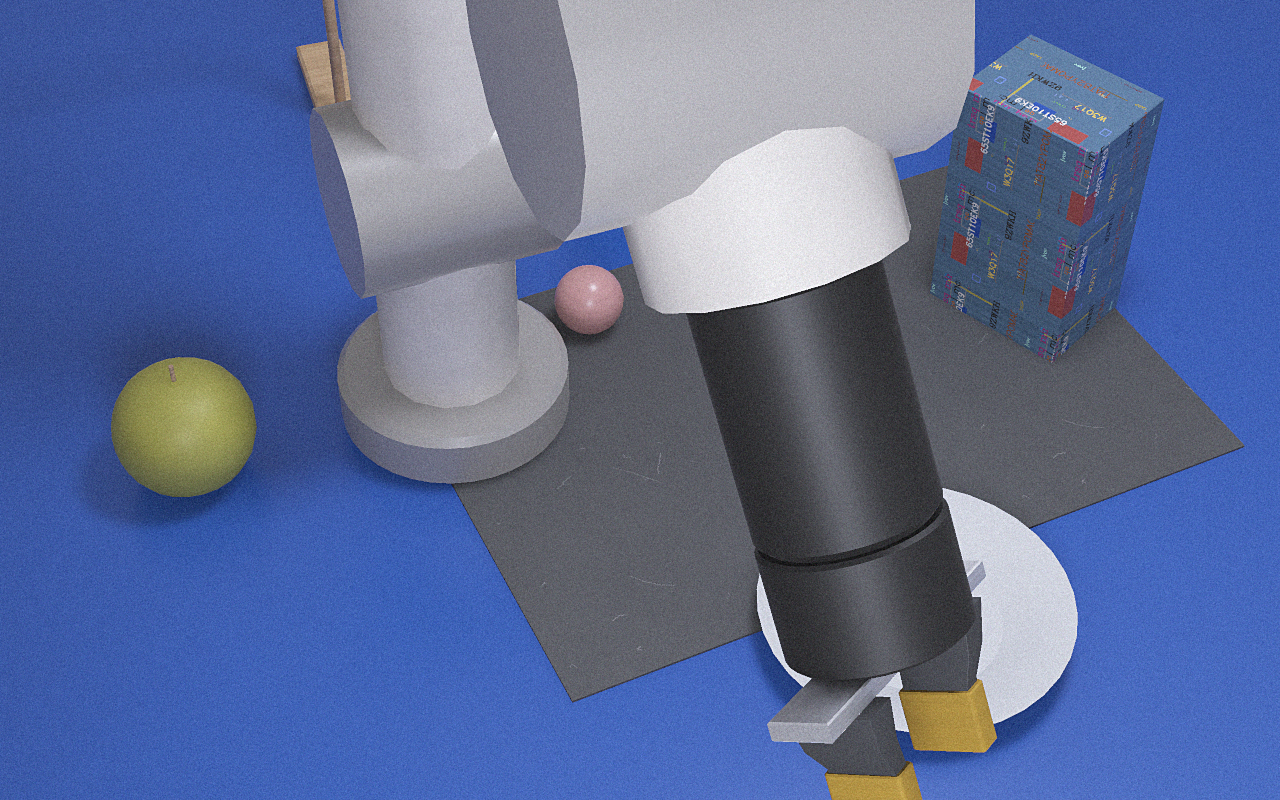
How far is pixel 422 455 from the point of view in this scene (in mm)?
1075

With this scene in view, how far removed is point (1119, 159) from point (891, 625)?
59.9cm

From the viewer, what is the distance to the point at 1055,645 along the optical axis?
0.998m

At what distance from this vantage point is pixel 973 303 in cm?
118.0

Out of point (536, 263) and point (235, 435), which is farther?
point (536, 263)

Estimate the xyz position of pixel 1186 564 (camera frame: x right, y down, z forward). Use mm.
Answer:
(286, 86, 1058)

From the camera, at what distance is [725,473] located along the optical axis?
43.29 inches

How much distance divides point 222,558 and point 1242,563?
53.3 centimetres

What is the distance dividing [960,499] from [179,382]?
16.24 inches

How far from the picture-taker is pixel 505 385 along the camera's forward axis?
43.13 inches

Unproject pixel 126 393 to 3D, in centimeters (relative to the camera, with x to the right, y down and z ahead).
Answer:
(-26.8, -0.3, 105.6)

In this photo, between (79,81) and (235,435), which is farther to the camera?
(79,81)

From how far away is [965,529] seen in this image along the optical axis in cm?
105.6

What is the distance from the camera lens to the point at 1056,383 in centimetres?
115.0

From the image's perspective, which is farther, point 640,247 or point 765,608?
point 765,608

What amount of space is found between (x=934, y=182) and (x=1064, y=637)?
1.235ft

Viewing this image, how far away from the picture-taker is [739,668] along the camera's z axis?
1.009 m
